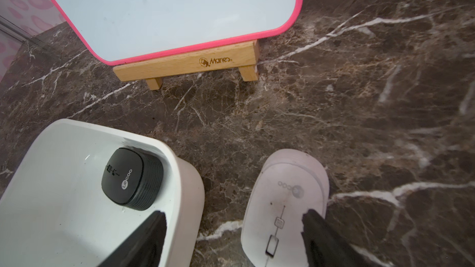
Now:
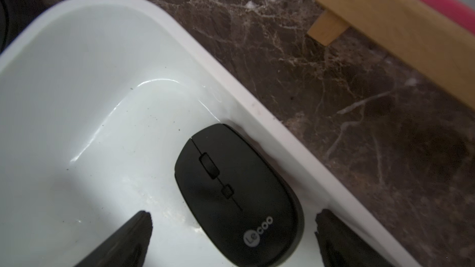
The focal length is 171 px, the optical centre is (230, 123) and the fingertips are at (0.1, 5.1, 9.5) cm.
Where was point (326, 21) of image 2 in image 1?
[151, 81]
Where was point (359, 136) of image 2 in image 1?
[186, 112]
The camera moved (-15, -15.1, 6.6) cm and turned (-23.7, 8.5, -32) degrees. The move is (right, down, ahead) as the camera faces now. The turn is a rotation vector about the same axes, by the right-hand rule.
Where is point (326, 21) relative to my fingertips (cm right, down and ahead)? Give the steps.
Same point in image 1: (151, 81)
Lens distortion: small
Without the rotation = (151, 81) rotated by (23.7, -8.5, 32) degrees = (162, -77)
Parallax in x = 162 - 326 = -164 px
Pixels from centre = 162 - 230 = -68 px
Depth = (focal length * move right - pixels from centre * move ahead) / parallax = (171 * (-15) - (-68) * 6.6) / (-164) = (-2565 - (-448.8)) / (-164) = -2116.2 / (-164) = 12.9 cm
Right of the camera: about 7.2 cm
Down from the camera: about -7.2 cm
Offset = (right, down, depth) - fingertips = (7.2, -7.2, 12.9) - (0.1, 5.1, 9.5) = (7.1, -12.3, 3.4) cm
Between the fingers? no
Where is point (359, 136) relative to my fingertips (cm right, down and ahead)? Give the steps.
Same point in image 1: (186, 112)
Lens distortion: small
Without the rotation = (186, 112) rotated by (23.7, -8.5, 32) degrees = (187, 0)
Parallax in x = 187 - 359 = -172 px
Pixels from centre = 187 - 230 = -43 px
Depth = (focal length * move right - pixels from centre * move ahead) / parallax = (171 * (-15) - (-43) * 6.6) / (-172) = (-2565 - (-283.8)) / (-172) = -2281.2 / (-172) = 13.3 cm
Right of the camera = (x - centre x) * depth / focal length = (359 - 230) * 13.3 / 171 = 10.0 cm
Down from the camera = (y - centre y) * depth / focal length = (136 - 123) * 13.3 / 171 = 1.0 cm
Offset = (right, down, depth) - fingertips = (10.0, 1.0, 13.3) - (0.1, 5.1, 9.5) = (9.9, -4.1, 3.8) cm
Between the fingers? no
